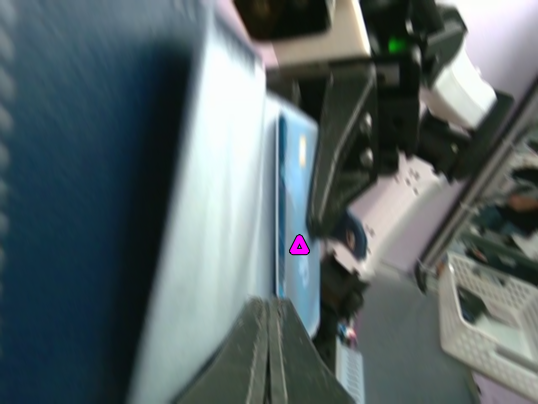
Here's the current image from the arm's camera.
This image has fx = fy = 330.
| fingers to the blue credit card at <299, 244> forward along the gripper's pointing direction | 3 cm |
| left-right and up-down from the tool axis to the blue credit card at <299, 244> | right by 1 cm, then up by 0 cm |
